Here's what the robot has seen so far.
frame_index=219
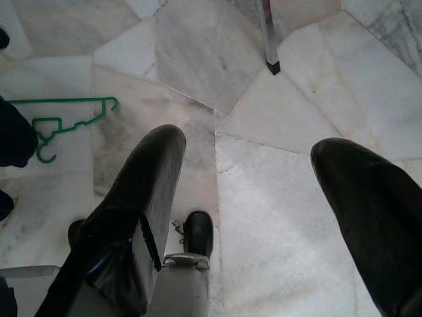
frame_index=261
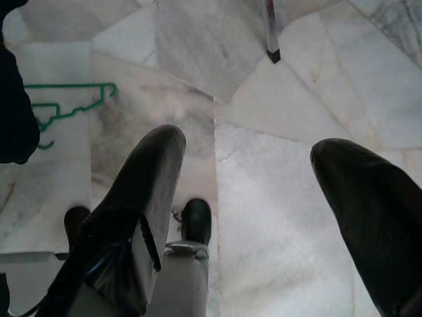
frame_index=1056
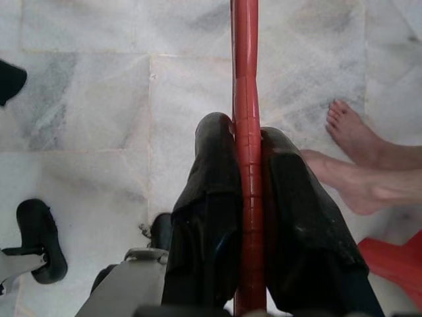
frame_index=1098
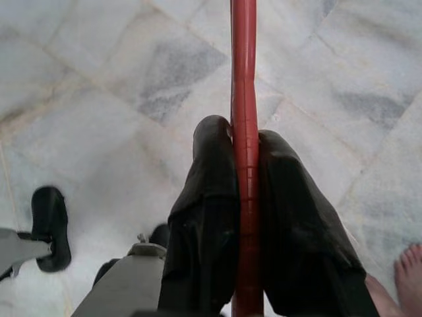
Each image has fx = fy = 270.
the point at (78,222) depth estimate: 24 inches.
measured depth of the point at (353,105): 27 inches.
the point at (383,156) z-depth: 27 inches.
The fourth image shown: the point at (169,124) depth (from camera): 25 inches.
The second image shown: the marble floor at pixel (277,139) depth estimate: 26 inches.
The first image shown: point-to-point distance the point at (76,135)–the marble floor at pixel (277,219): 21 inches.
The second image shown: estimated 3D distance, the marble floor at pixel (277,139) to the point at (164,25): 16 inches.
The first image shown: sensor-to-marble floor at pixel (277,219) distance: 25 inches.
